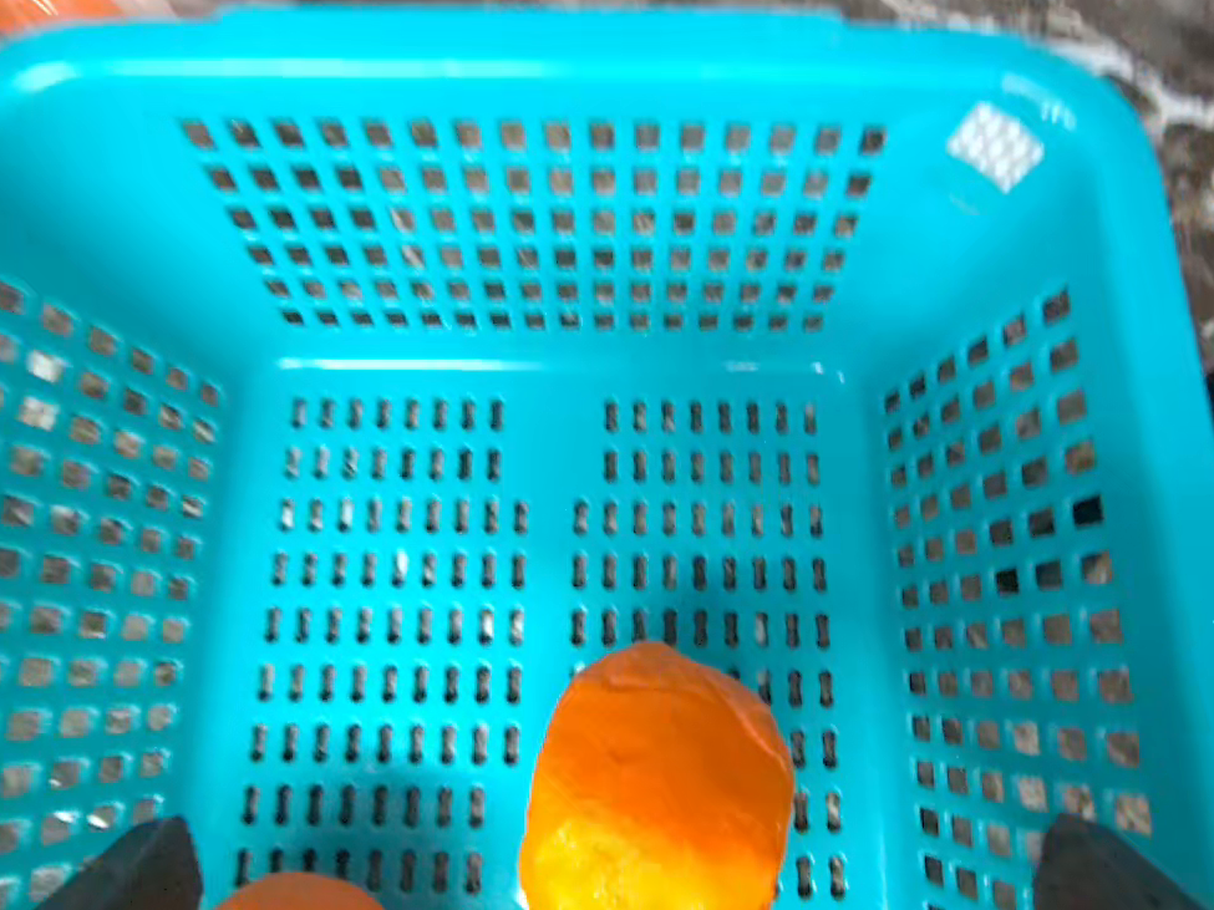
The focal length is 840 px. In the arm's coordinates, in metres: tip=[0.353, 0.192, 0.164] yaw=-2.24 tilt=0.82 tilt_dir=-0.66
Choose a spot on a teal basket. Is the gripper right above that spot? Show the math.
Teal basket: at (526, 32)
Going straight down, the gripper lands at: (617, 797)
Error right in the image ≈ -0.021 m
Error up in the image ≈ 0.144 m
Image right, in the arm's axes = (cos(yaw), sin(yaw)) = (cos(-2.24), sin(-2.24)) = (-0.620, -0.784)
Image up, in the arm's axes = (-sin(yaw), cos(yaw)) = (0.784, -0.620)
Move = error right · image right + error up · image up = -0.021 · (-0.620, -0.784) + 0.144 · (0.784, -0.620) = (0.126, -0.073) m
Target = tip + move = (0.353, 0.192) + (0.126, -0.073) = (0.479, 0.119) m
Distance to move = √(0.126² + (-0.073)²) = 0.146 m
Lined up (within 0.02 m)? 0.146 ≥ 0.02, so no
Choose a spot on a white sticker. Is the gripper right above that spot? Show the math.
White sticker: at (992, 145)
Going straight down, the gripper lands at: (617, 797)
Error right in the image ≈ 0.083 m
Error up in the image ≈ 0.127 m
Image right, in the arm's axes = (cos(yaw), sin(yaw)) = (cos(-2.24), sin(-2.24)) = (-0.620, -0.784)
Image up, in the arm's axes = (-sin(yaw), cos(yaw)) = (0.784, -0.620)
Move = error right · image right + error up · image up = 0.083 · (-0.620, -0.784) + 0.127 · (0.784, -0.620) = (0.048, -0.144) m
Target = tip + move = (0.353, 0.192) + (0.048, -0.144) = (0.401, 0.048) m
Distance to move = √(0.048² + (-0.144)²) = 0.152 m
Lined up (within 0.02 m)? 0.152 ≥ 0.02, so no
